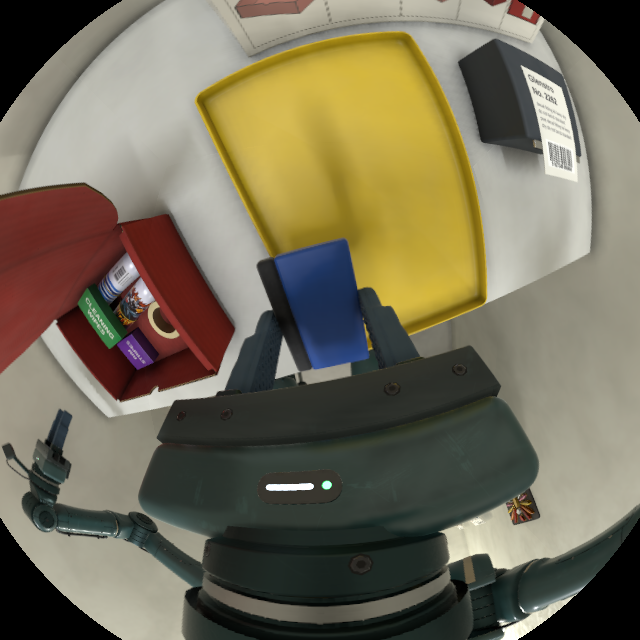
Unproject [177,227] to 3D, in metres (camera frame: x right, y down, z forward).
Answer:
(-0.155, -0.100, 0.198)

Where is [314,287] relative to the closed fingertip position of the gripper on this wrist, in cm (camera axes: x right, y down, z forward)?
(-0.2, -1.4, -1.7)

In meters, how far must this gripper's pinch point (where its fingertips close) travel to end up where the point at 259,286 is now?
0.11

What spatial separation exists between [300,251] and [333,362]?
0.278 feet

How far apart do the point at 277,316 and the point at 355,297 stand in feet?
0.17

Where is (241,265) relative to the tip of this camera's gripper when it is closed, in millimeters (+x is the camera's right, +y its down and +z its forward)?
(-83, -52, 74)

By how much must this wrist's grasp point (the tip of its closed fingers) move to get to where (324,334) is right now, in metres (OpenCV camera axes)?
(0.004, 0.015, 0.000)

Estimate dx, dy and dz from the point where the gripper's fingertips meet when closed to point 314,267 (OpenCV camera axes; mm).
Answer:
(-2, -25, -24)

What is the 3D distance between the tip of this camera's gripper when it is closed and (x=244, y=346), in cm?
5.7

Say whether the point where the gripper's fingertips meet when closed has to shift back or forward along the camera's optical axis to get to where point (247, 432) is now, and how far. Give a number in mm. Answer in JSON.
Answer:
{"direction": "back", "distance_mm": 97}

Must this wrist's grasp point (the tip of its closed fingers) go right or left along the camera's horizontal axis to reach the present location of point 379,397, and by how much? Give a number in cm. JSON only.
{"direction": "right", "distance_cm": 1.7}

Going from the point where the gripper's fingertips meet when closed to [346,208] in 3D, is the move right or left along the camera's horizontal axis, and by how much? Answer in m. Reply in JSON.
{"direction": "right", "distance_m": 0.026}

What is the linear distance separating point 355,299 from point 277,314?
5.1cm

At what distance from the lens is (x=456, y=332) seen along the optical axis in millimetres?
1187

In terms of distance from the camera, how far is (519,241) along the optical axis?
207 millimetres

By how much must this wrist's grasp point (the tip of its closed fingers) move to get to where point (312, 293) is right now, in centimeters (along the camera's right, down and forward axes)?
(-0.4, -1.0, -1.5)

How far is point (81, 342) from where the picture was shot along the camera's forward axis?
207 millimetres

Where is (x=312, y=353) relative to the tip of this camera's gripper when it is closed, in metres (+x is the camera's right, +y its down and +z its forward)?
(-0.005, 0.030, 0.009)

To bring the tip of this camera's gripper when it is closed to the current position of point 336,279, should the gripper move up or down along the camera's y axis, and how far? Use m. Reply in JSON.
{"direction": "up", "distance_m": 0.018}

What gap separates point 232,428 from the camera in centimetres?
5.8
